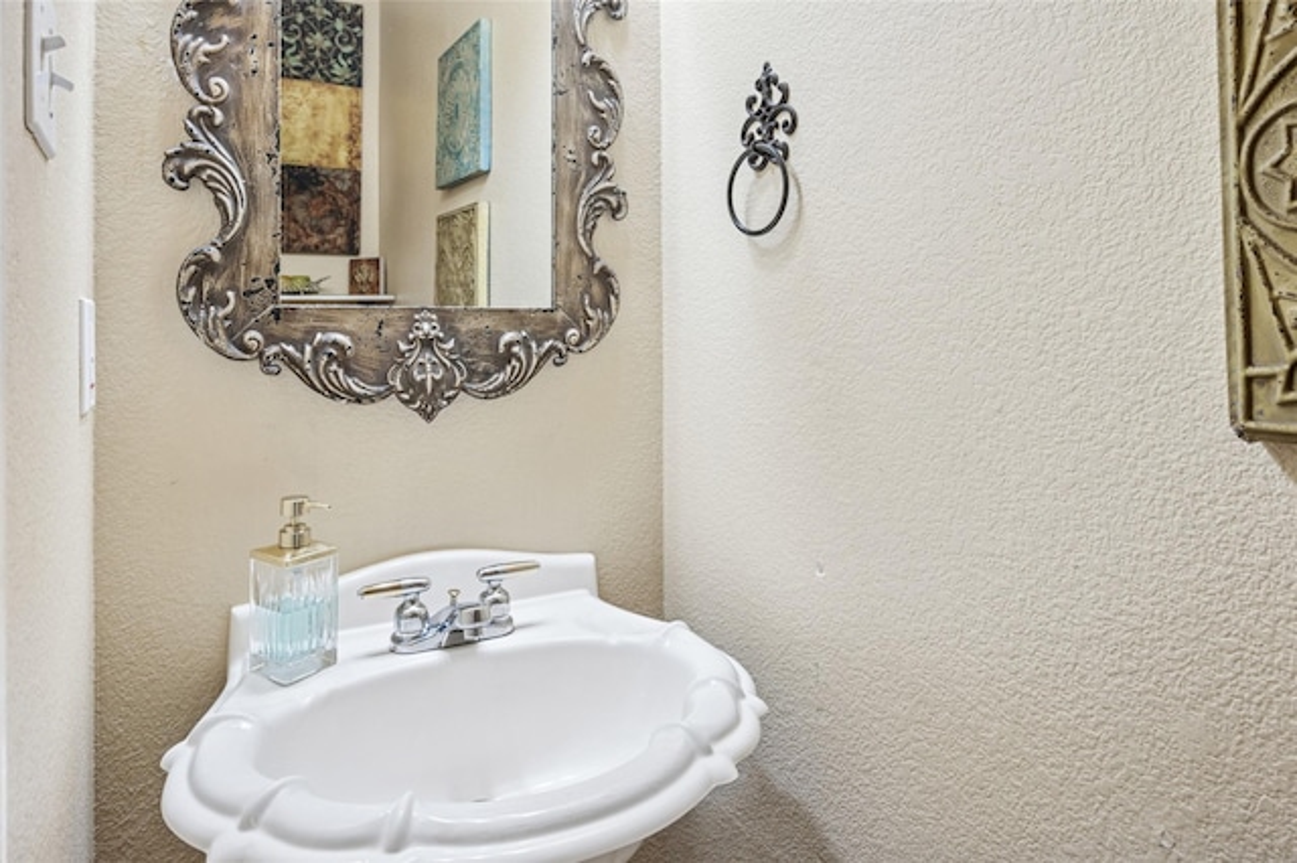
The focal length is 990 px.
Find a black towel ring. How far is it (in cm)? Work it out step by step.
Pixel: (765, 142)
Opposite edges: (752, 236), (769, 63)
Apparent size = √((769 − 752)² + (236 − 63)²) = 174 px
Physical size ≈ 20.8 cm
Distance = focal length × physical size / apparent size = 990 × 20.8 / 174 = 118.3 cm
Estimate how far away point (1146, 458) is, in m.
0.823
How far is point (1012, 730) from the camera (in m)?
0.926
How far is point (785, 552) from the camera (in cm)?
119.3
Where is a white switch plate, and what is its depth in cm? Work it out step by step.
Pixel: (88, 355)
Opposite edges: (88, 300), (88, 412)
Apparent size = 412 − 300 = 112 px
Physical size ≈ 11.2 cm
Distance = focal length × physical size / apparent size = 990 × 11.2 / 112 = 99.0 cm
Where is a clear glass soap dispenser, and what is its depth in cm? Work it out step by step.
Pixel: (294, 600)
Opposite edges: (288, 683), (298, 495)
Apparent size = √((298 − 288)² + (683 − 495)²) = 188 px
Physical size ≈ 20.4 cm
Distance = focal length × physical size / apparent size = 990 × 20.4 / 188 = 107.4 cm
